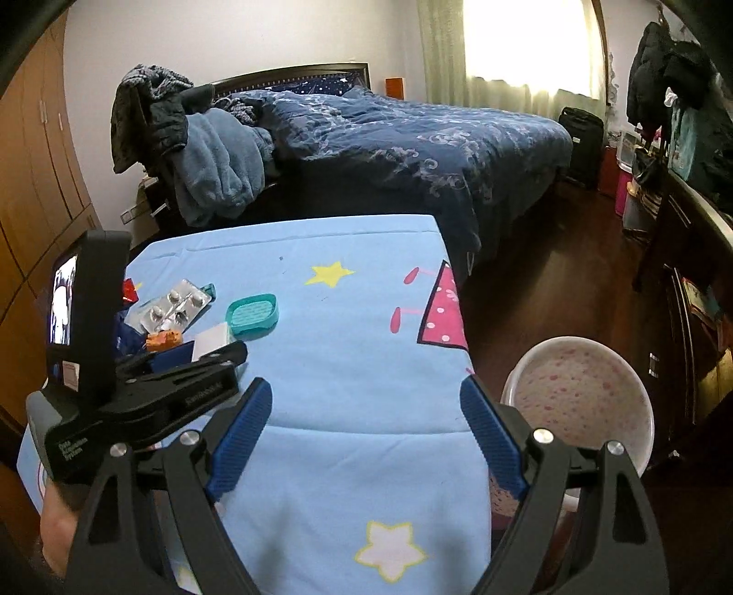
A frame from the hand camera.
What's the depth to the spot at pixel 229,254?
From the lens, the spot at pixel 229,254 is about 0.361 metres away.
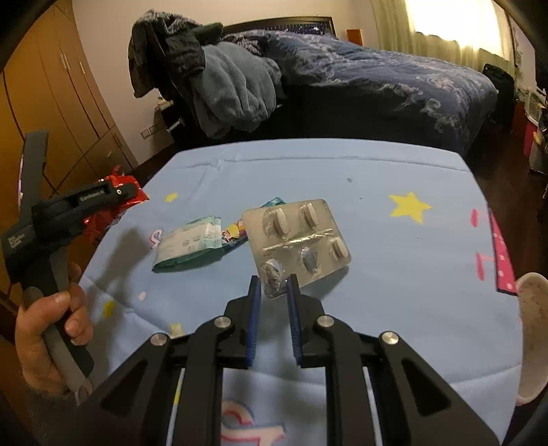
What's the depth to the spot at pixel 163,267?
From the lens, the spot at pixel 163,267 is about 0.208 metres away.
